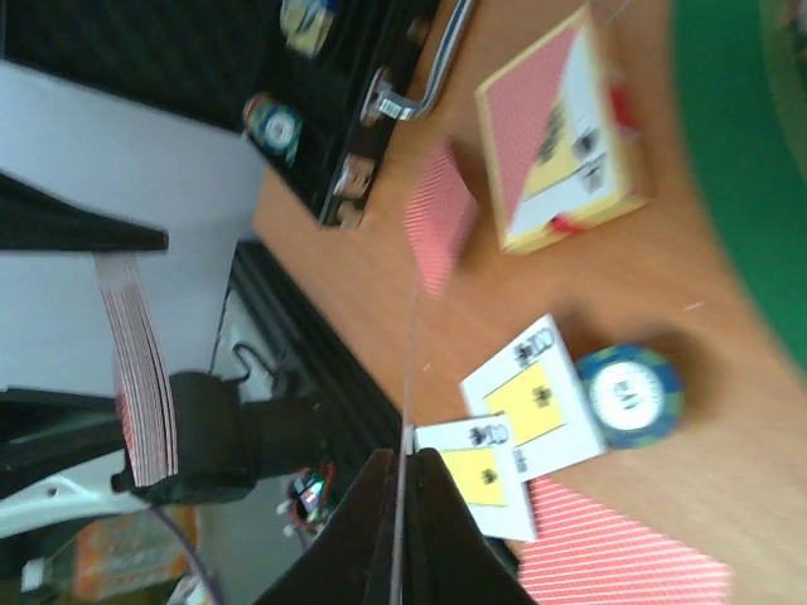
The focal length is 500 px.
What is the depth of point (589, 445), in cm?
20.3
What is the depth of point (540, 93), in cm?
23.1
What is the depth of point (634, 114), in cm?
21.4
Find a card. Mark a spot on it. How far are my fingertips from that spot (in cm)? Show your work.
Where the fingertips would meet: at (409, 476), depth ≈ 9.5 cm
Card: at (527, 383), depth ≈ 23.9 cm
Forward = object depth - fingertip depth = 23.9 - 9.5 = 14.4 cm
Right of the fingertips ≈ 5.9 cm
Down from the fingertips ≈ 0.6 cm
Straight-line distance = √(forward² + right² + down²) = √(14.4² + 5.9² + 0.6²) = 15.6 cm
